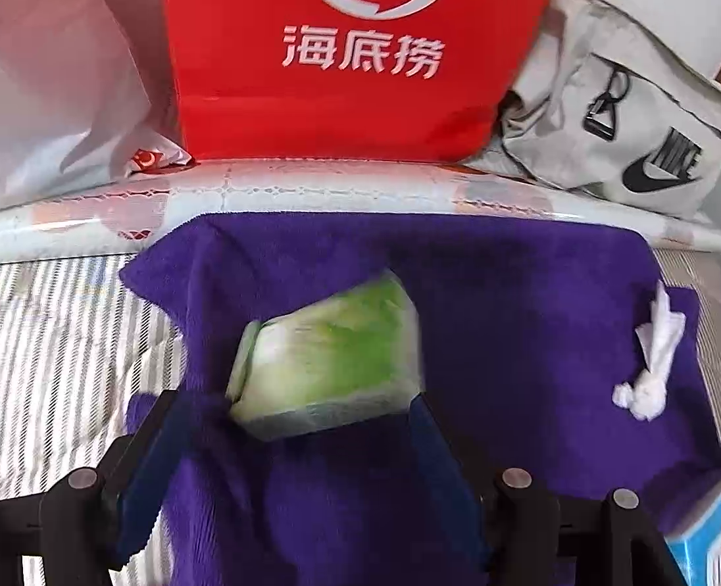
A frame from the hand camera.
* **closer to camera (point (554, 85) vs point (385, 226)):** Point (385, 226).
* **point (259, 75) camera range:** 0.209 m.
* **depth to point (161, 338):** 0.187 m.
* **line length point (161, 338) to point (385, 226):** 0.131 m.
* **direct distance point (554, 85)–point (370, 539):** 0.325 m.
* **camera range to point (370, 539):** 0.156 m.
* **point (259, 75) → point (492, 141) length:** 0.218 m.
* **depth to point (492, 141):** 0.334 m.
